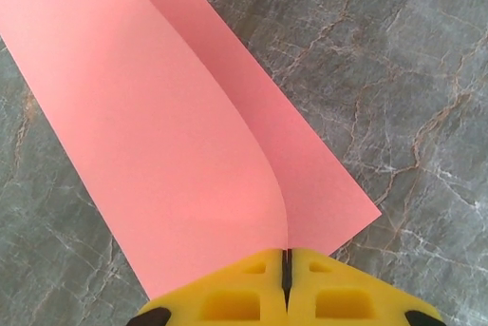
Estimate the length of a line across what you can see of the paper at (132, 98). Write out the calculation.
Actual size ≈ 9.2 cm
Edges: (67, 152), (224, 25)
Size in the image = √((224 − 67)² + (152 − 25)²) = 202 px
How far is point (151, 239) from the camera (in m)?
0.153
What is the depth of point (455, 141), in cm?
13.1
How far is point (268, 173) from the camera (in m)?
0.145
